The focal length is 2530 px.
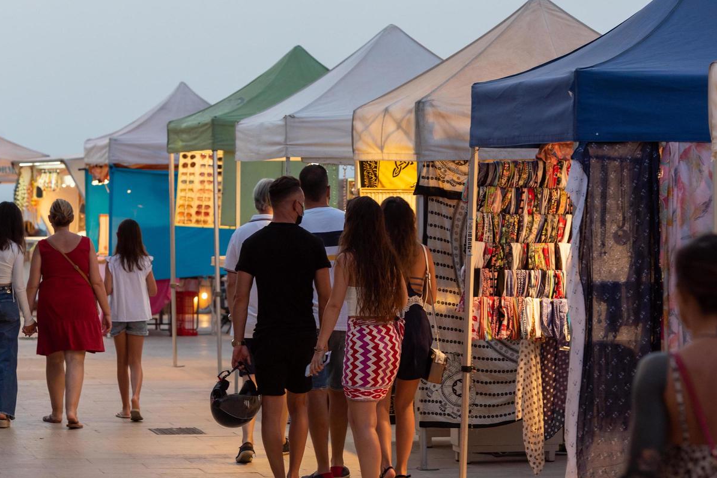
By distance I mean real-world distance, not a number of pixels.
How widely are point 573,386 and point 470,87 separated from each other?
3.85 m

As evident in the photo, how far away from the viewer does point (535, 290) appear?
15.3 m

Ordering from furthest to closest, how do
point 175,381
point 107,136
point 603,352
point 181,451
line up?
1. point 107,136
2. point 175,381
3. point 181,451
4. point 603,352

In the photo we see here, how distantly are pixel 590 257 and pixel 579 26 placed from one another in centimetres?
569

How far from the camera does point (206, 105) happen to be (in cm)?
3559

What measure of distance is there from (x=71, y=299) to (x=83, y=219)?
24189mm

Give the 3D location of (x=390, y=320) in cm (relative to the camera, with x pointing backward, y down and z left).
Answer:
(-1253, 41, -16)

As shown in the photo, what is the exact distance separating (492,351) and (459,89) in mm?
1759

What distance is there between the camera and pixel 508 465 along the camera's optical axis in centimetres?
1663

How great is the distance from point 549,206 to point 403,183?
3859 millimetres

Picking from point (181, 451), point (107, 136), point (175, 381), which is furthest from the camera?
point (107, 136)

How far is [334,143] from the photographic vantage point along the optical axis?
20.4 metres

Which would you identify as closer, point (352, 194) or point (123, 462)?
point (123, 462)

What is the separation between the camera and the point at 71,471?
15.5 m

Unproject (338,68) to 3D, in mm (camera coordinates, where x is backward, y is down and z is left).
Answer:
(-23260, -1570, 185)

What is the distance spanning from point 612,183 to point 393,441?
5.75 metres

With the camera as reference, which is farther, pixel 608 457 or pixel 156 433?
pixel 156 433

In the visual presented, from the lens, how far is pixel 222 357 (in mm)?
29227

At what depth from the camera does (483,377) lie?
16.2 meters

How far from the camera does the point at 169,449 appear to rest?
57.1 feet

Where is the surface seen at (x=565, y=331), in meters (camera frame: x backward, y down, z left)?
(-15.07, 0.56, -1.23)

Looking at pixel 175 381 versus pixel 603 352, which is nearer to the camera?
pixel 603 352

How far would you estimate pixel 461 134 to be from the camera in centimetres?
1507
